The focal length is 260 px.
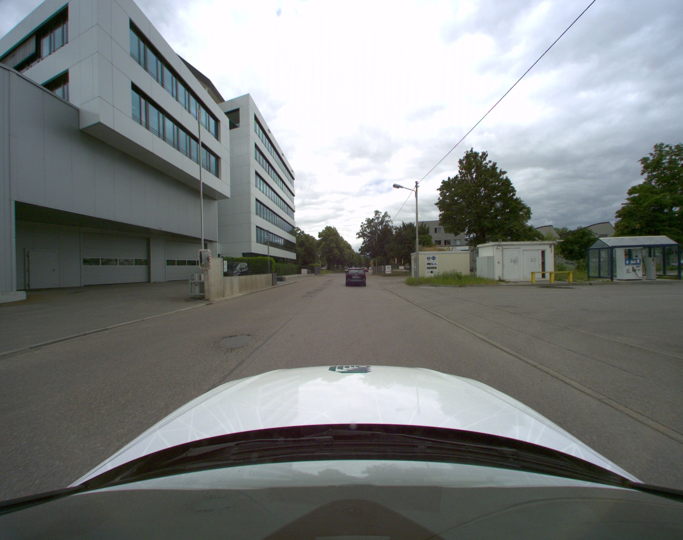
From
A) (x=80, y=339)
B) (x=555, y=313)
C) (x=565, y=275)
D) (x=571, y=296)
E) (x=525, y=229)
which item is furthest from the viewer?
(x=525, y=229)

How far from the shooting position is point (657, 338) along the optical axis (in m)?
4.94

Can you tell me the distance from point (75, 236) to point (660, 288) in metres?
35.4

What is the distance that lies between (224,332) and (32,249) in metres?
17.2

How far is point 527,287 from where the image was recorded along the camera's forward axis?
1690cm

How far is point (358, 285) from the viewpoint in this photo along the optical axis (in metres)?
23.4

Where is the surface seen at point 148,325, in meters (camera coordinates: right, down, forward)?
(-5.45, 1.54, 7.04)

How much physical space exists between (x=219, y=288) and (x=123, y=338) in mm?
7702

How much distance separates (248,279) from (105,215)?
823cm

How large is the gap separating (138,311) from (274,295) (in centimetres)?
657

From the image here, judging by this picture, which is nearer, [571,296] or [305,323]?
[305,323]

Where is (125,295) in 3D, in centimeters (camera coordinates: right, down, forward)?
(-1049, 126, 1216)

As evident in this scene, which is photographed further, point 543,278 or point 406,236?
point 406,236

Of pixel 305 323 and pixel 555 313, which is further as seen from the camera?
pixel 555 313

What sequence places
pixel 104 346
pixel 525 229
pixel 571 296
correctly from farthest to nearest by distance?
pixel 525 229 > pixel 571 296 > pixel 104 346

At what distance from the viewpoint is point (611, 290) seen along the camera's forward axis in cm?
1389

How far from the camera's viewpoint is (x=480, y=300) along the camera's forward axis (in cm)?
1071

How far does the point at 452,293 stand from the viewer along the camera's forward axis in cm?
1389

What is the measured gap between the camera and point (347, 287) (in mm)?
20640

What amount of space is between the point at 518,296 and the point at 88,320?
16.4 meters

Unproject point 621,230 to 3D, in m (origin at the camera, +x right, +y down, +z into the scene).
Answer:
(32.68, -4.47, 30.34)

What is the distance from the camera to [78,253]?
1642cm

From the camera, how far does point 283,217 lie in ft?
155
